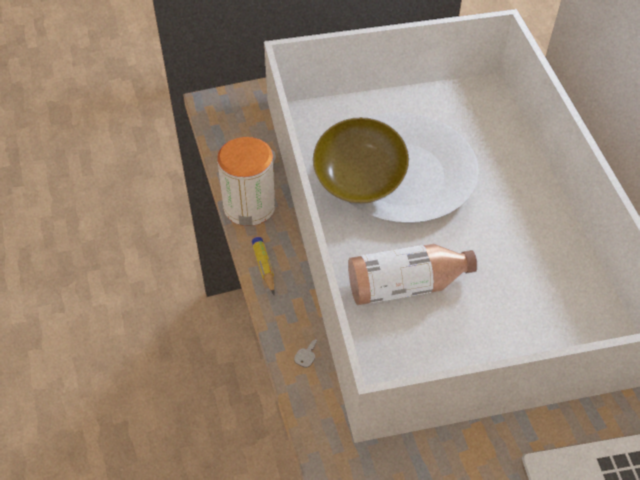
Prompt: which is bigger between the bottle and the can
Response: The bottle.

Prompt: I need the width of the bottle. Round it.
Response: 6 centimetres.

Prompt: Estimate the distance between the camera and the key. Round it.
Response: 103 centimetres.

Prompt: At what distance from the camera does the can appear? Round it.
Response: 108 centimetres.

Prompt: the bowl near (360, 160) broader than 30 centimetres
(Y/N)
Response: N.

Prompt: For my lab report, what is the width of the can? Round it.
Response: 7 centimetres.

